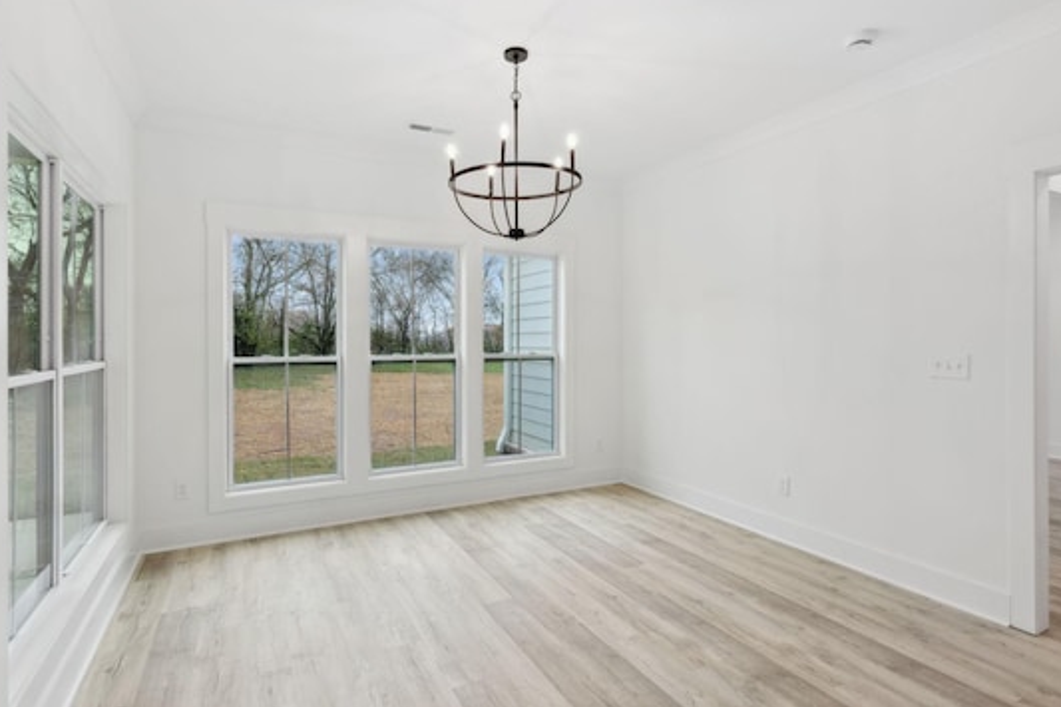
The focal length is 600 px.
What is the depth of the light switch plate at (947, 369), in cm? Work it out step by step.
Edges: (928, 367), (971, 367)
True size: about 22.5 cm
Size in pixels = 971 - 928 = 43 px
Distance = focal length * true size / size in pixels = 600 * 22.5 / 43 = 314.0 cm
